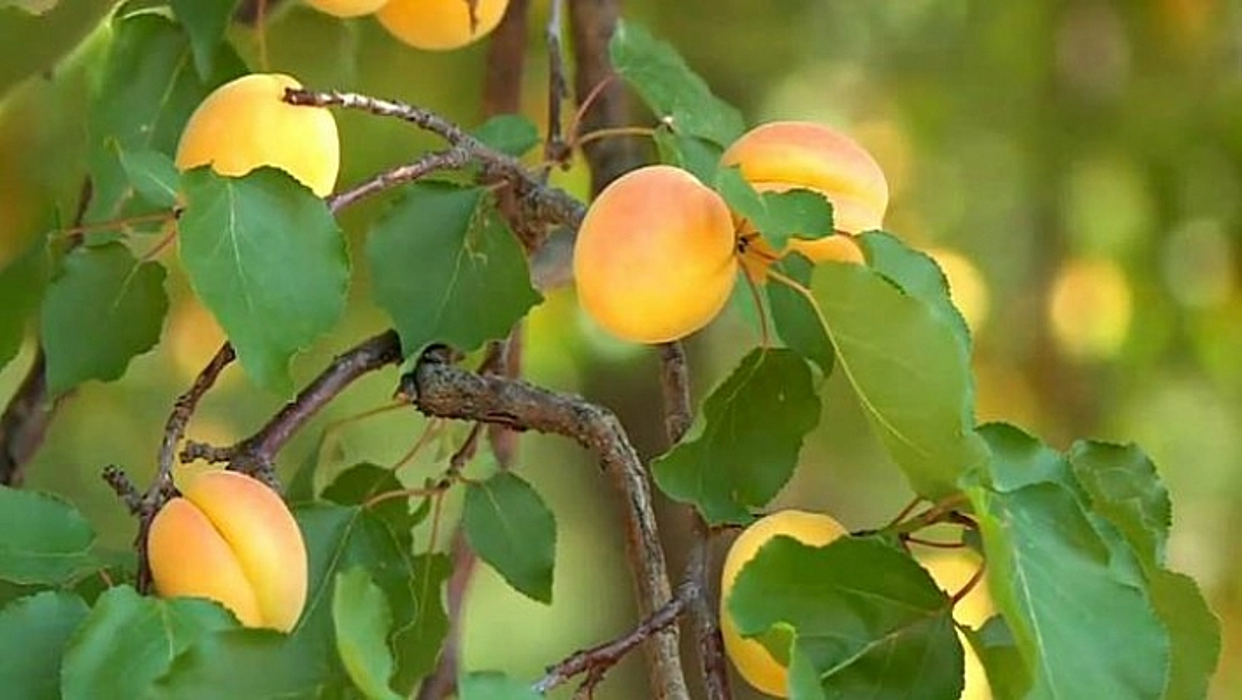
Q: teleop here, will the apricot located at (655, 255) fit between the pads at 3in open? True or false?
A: True
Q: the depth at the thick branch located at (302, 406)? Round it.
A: 36in from the camera.
